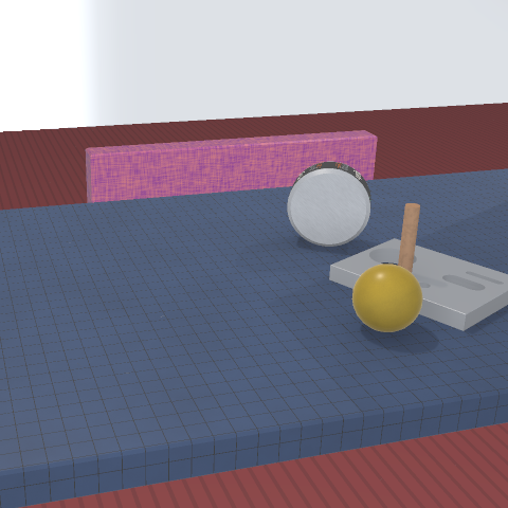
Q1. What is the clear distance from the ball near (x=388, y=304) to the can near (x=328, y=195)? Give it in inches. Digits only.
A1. 5.7

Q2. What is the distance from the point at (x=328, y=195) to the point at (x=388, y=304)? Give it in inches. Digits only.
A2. 8.3

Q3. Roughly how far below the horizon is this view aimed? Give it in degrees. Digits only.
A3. 22

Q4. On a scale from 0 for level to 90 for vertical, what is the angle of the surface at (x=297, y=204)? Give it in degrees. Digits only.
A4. 90

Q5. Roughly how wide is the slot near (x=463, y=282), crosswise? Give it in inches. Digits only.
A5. 0.7

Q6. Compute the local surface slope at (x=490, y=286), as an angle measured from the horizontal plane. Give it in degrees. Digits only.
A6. 3

